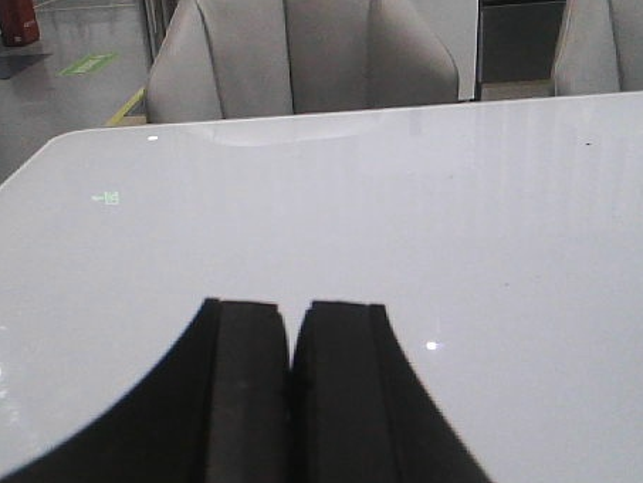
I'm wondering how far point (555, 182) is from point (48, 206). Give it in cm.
48.1
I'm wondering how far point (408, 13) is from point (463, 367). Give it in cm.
80.6
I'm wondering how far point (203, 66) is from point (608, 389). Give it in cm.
84.8
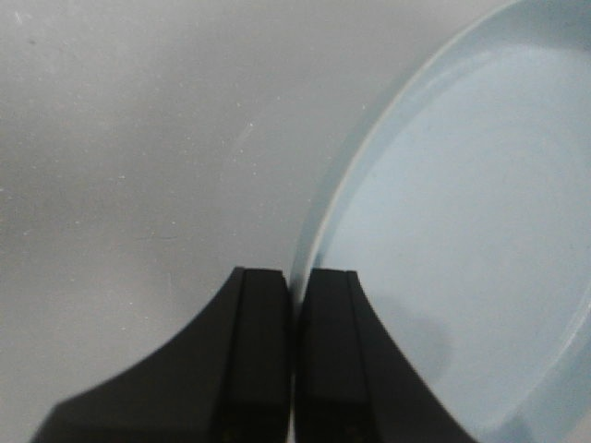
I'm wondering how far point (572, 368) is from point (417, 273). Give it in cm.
9.4
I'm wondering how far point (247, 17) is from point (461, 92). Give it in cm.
9.2
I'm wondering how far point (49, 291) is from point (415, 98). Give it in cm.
14.9
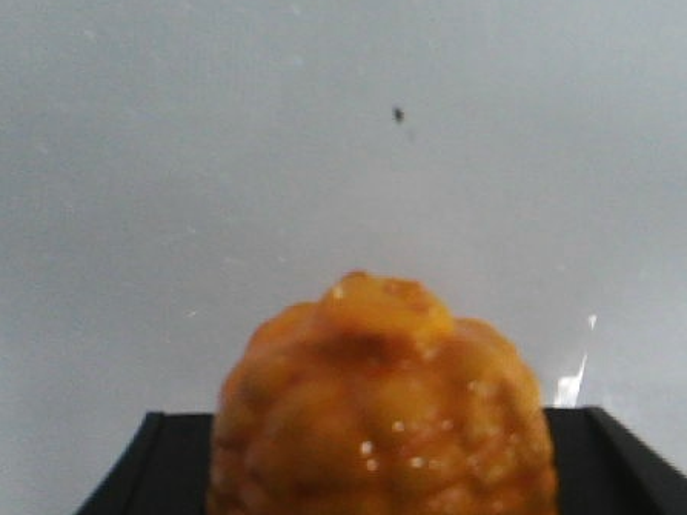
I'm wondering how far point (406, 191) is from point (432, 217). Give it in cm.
0.7
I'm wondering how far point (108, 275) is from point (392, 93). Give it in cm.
6.1
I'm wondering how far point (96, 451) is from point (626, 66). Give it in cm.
12.0
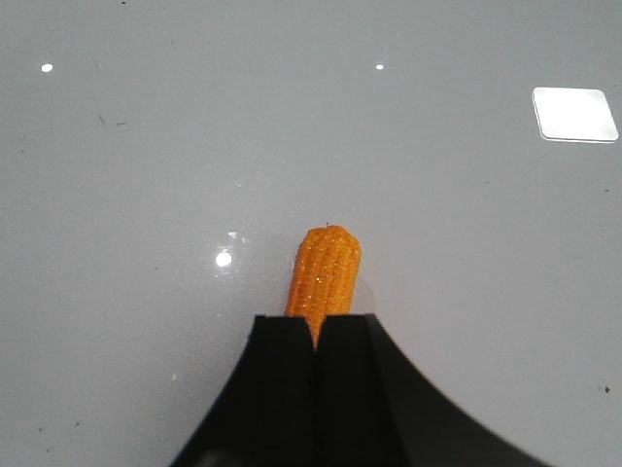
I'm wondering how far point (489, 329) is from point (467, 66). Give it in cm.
29.6
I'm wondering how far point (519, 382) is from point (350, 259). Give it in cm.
13.6
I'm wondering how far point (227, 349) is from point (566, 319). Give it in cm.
24.0
